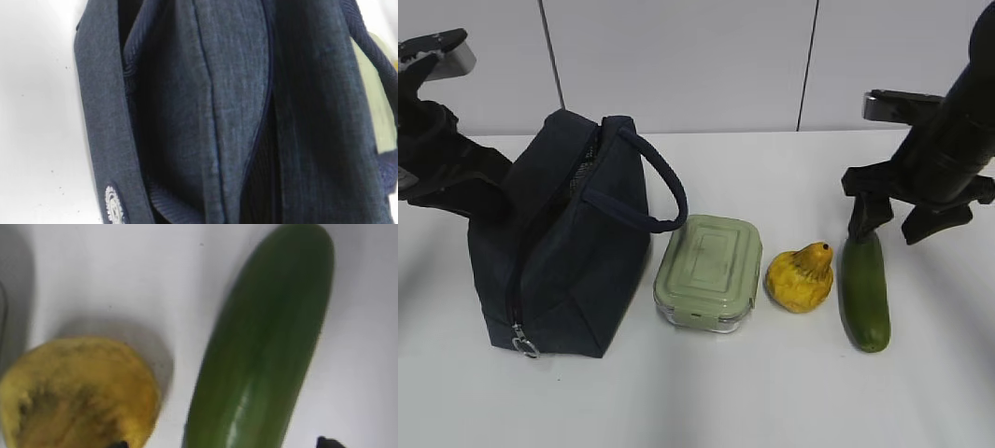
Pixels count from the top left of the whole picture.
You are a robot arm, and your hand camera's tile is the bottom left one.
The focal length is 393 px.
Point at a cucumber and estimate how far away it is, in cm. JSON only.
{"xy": [255, 388], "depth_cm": 17.4}
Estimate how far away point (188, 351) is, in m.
0.22
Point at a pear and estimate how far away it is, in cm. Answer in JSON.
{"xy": [79, 408], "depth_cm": 16.1}
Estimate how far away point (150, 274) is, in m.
0.21
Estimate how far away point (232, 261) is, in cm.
20.1
